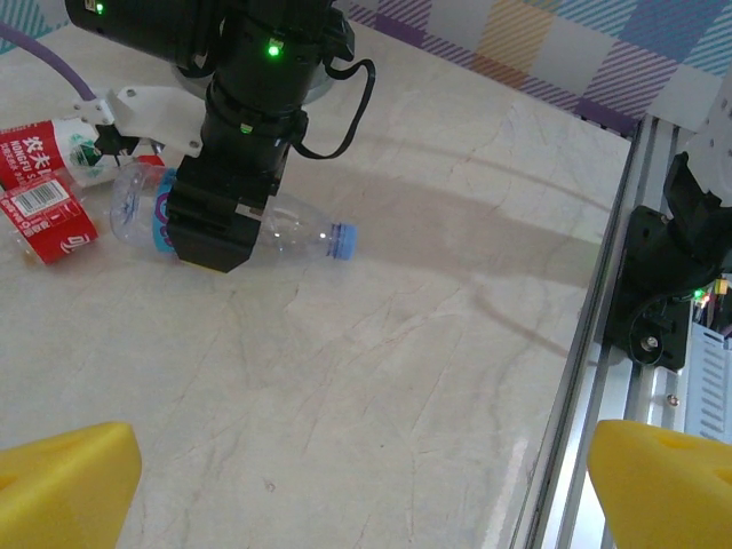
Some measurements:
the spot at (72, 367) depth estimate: 33 centimeters
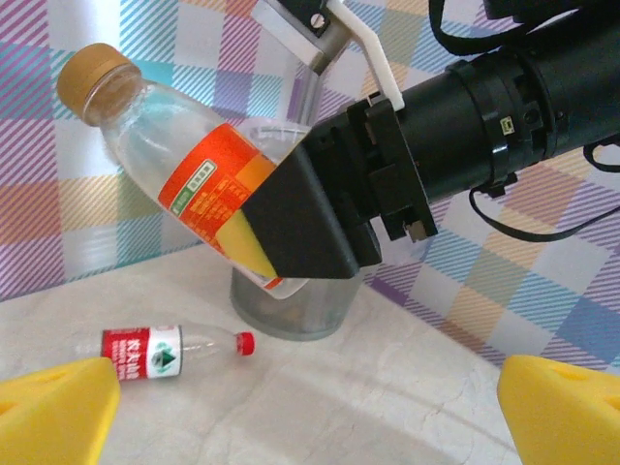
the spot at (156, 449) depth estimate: 41 centimeters
